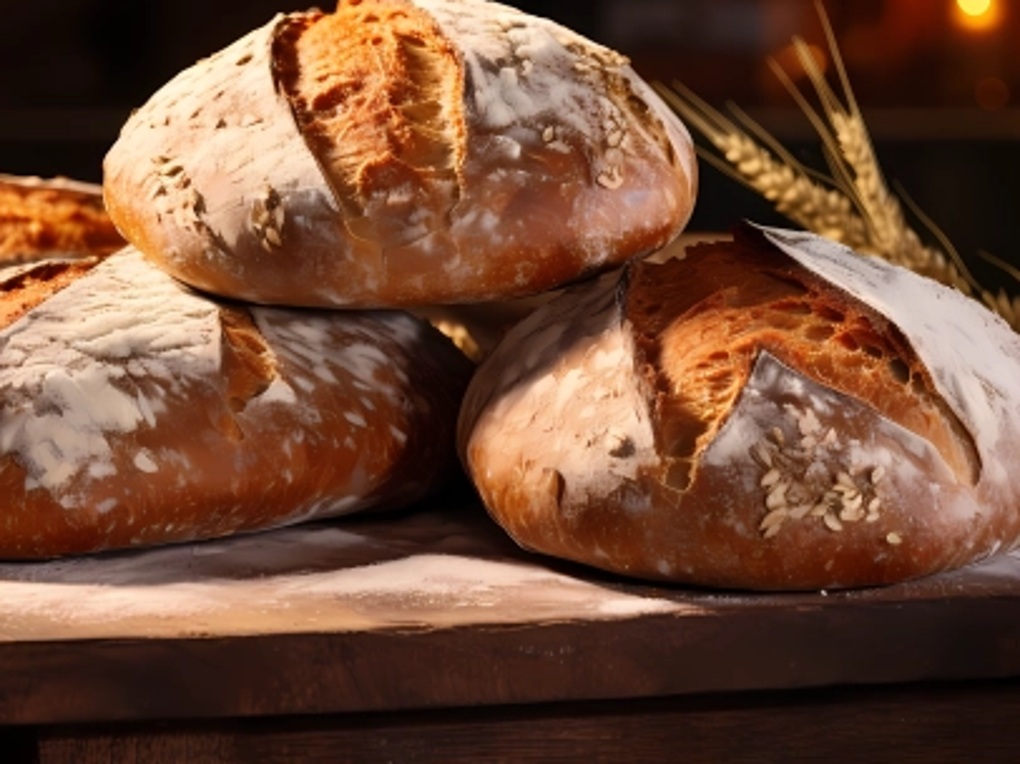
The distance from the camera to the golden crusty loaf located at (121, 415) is 1.069 m.
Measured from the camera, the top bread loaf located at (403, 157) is 1.113 m away.
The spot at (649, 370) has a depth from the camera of 1.065 m.
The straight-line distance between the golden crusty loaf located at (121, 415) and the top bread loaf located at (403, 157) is 0.142 m.
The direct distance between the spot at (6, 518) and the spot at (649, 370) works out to 0.229 m.
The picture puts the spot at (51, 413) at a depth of 1.064 m.
